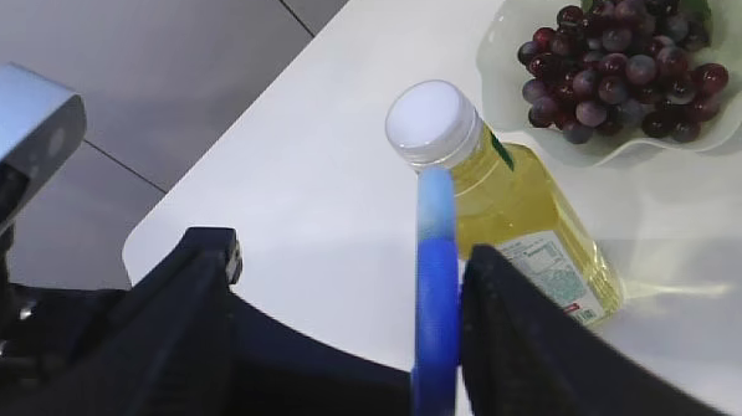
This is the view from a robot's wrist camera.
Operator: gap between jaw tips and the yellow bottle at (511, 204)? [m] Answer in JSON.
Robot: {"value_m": 0.195}
